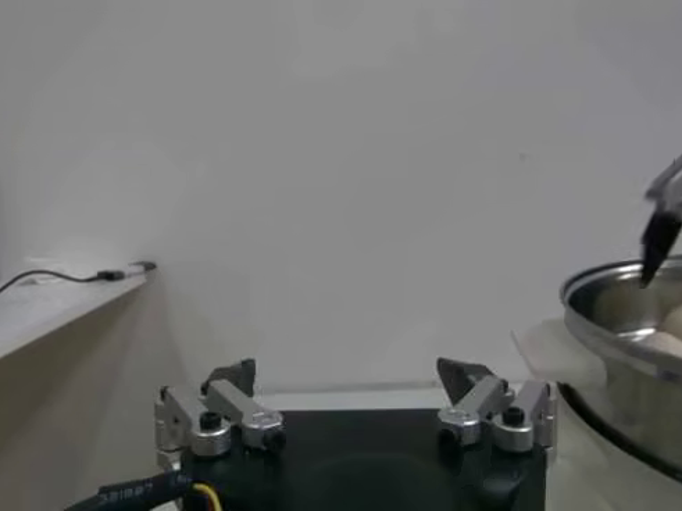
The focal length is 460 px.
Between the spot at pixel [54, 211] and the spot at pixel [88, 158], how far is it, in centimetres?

10

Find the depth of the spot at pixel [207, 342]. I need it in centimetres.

70

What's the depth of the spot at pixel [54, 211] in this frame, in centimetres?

69

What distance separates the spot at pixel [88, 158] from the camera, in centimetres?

67

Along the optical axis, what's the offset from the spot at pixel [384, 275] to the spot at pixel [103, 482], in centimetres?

10

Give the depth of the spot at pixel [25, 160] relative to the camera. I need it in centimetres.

68

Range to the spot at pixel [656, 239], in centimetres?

35

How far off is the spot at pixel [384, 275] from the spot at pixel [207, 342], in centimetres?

29

